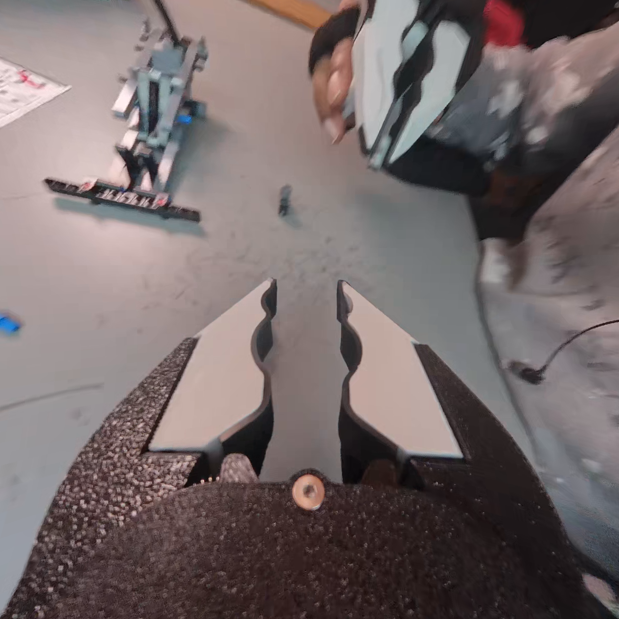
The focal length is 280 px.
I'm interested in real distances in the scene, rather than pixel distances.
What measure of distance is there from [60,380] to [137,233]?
0.366ft

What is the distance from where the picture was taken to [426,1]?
17.1cm

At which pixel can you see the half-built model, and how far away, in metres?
(155, 99), 0.240 metres

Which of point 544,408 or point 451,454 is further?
point 544,408

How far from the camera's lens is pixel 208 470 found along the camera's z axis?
6.4cm

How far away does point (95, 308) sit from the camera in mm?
173

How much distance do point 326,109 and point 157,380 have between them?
0.196 m

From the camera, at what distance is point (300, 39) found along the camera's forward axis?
1.584 ft

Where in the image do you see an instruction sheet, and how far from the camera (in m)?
(4,88), 0.238 m

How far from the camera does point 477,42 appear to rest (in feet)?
0.583

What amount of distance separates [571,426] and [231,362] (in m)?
0.243

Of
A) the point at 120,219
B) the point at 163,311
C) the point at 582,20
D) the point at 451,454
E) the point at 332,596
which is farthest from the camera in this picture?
the point at 582,20

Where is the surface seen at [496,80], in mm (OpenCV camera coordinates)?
(212, -261, 324)

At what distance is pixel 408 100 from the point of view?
0.537ft

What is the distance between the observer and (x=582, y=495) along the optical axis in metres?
0.195

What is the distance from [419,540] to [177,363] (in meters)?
0.073

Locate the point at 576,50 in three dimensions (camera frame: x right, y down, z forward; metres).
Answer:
(0.286, -0.278, 0.306)

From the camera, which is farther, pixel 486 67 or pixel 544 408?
pixel 486 67

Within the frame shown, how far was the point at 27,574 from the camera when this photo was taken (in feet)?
0.156
